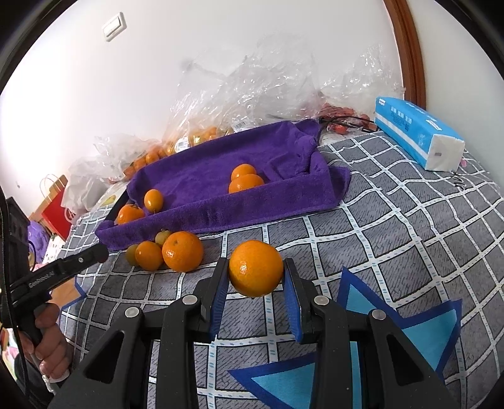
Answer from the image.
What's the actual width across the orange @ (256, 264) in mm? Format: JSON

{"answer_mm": 31}

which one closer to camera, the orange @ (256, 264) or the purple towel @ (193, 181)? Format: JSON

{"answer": "orange"}

